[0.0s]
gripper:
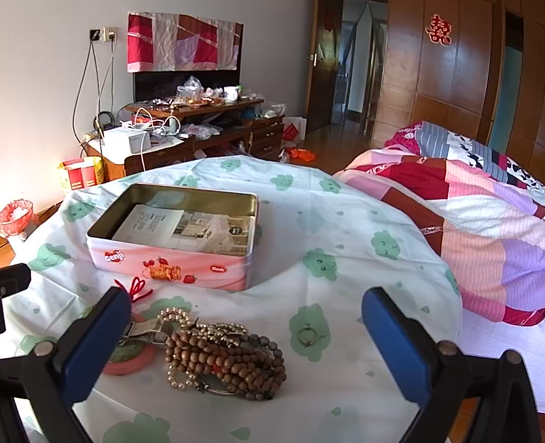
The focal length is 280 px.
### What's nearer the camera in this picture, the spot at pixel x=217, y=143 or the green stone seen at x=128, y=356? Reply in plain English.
Looks like the green stone seen at x=128, y=356.

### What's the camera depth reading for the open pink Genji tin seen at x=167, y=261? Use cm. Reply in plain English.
Roughly 27.8 cm.

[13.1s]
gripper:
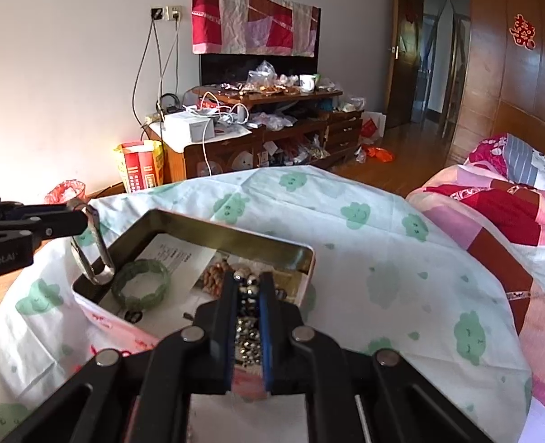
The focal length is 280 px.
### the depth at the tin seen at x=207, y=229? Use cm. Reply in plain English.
I'd estimate 30.6 cm.

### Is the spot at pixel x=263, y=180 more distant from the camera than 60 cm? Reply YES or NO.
NO

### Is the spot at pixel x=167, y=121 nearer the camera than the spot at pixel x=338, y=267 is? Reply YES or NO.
NO

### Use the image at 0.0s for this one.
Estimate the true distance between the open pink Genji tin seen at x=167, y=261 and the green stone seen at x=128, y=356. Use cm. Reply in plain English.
~11.2 cm

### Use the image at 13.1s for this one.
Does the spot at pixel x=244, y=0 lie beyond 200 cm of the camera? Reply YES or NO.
NO

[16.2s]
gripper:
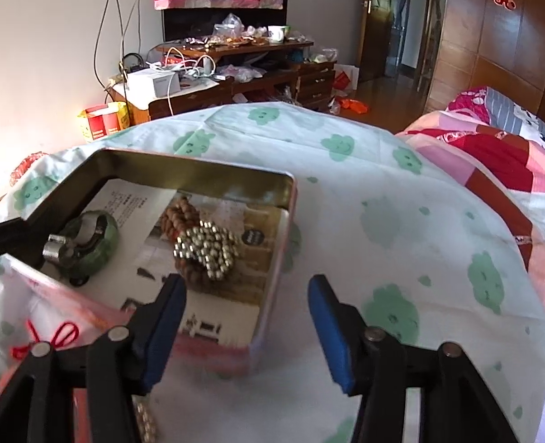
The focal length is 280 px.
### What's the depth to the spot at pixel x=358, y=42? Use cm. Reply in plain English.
Somewhere near 247.4 cm.

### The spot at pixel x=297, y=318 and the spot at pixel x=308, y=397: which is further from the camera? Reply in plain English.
It's the spot at pixel x=297, y=318.

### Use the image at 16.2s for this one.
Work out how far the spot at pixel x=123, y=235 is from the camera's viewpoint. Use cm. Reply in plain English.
21.4 cm, roughly.

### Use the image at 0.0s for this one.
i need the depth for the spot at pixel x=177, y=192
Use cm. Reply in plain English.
Close to 39.8 cm.

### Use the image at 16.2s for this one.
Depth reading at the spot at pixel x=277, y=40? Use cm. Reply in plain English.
The spot at pixel x=277, y=40 sits about 127.0 cm away.

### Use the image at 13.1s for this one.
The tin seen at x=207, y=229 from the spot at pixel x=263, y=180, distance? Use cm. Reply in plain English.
It comes to 17.2 cm.

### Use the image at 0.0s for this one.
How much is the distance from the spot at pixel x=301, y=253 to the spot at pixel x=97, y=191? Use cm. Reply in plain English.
Somewhere around 36.7 cm.

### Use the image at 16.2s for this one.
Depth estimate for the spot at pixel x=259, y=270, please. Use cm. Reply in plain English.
Its depth is about 20.2 cm.

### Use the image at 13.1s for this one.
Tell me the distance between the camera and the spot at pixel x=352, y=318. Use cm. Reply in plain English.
I'd estimate 26.0 cm.

